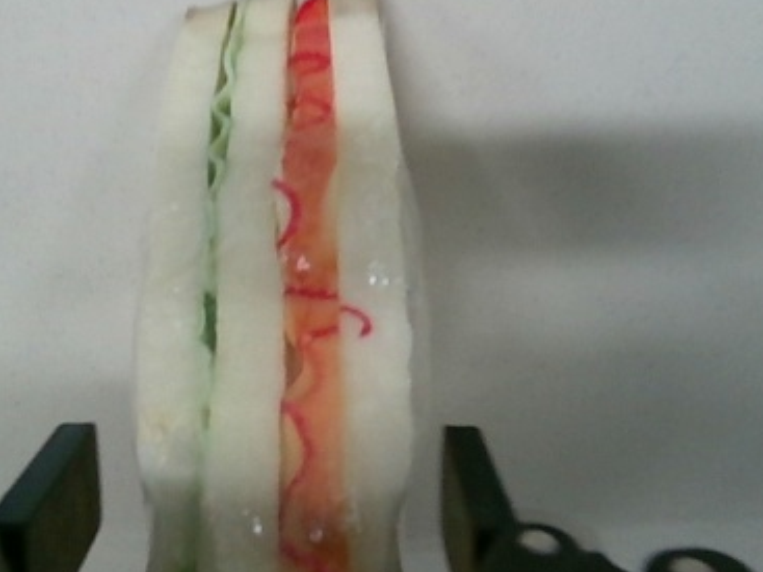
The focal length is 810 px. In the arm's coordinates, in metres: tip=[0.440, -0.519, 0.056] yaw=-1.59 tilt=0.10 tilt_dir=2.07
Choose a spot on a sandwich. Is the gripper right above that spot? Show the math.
Sandwich: pixel (277, 352)
Going straight down, the gripper lands at: (274, 454)
Offset right in the image ≈ 0.005 m
Offset up in the image ≈ 0.032 m
Image right, in the arm's axes = (cos(yaw), sin(yaw)) = (cos(-1.59), sin(-1.59)) = (-0.019, -1.000)
Image up, in the arm's axes = (-sin(yaw), cos(yaw)) = (1.000, -0.019)
Move = offset right × image right + offset up × image up = 0.005 × (-0.019, -1.000) + 0.032 × (1.000, -0.019) = (0.032, -0.006) m
Target = tip + move = (0.440, -0.519) + (0.032, -0.006) = (0.472, -0.525) m
Length of the move = √(0.032² + (-0.006)²) = 0.033 m
Lined up (within 0.02 m)? 0.033 ≥ 0.02, so no
